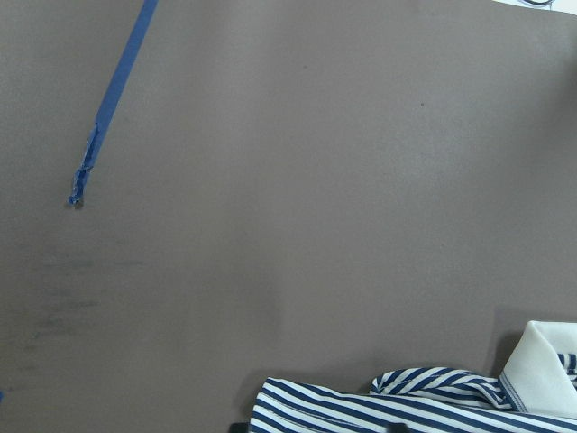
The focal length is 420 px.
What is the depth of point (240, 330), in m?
0.236
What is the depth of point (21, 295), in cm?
22.8
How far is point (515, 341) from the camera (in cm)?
25.5
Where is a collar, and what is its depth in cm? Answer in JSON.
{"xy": [535, 382], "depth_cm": 23.4}
